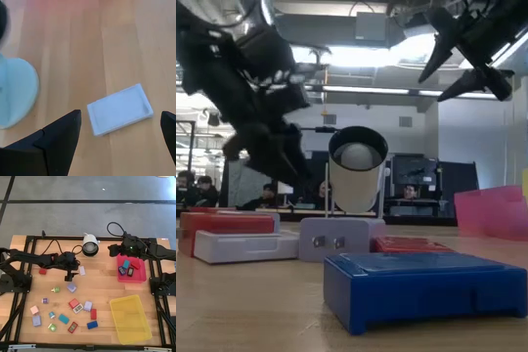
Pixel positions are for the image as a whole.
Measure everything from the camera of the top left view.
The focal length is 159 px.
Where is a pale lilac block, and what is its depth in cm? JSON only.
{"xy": [120, 109], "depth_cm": 16.0}
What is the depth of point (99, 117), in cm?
16.3
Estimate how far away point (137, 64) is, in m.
0.189
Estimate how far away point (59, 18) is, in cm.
25.5
